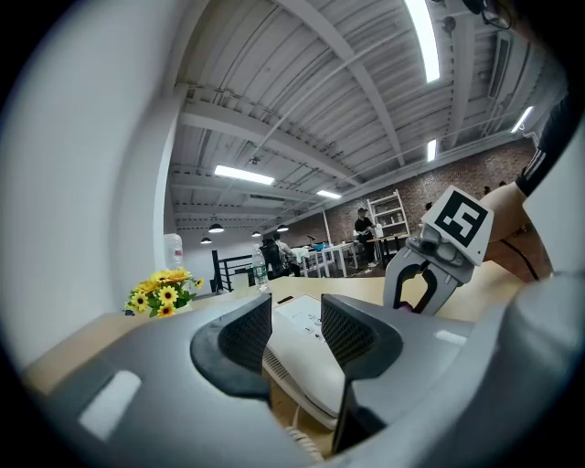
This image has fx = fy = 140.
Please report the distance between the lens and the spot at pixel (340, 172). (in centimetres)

I'd say 345.2 cm.

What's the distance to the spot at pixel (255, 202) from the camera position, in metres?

Looks like 4.690 m.

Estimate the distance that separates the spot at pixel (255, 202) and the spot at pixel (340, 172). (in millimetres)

Approximately 2940 mm.

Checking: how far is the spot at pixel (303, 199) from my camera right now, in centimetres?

Its depth is about 494.2 cm.

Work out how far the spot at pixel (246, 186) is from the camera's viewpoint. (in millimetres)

About 3642 mm from the camera.

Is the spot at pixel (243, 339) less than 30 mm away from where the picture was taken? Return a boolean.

False

